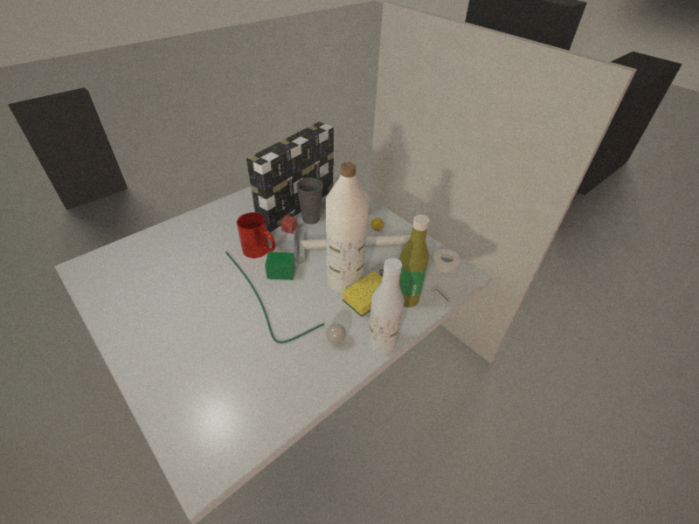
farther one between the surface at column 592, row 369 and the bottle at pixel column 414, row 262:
the surface at column 592, row 369
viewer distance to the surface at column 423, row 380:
156.5 centimetres
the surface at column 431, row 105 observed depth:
128.3 centimetres
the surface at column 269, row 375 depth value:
80.0 centimetres
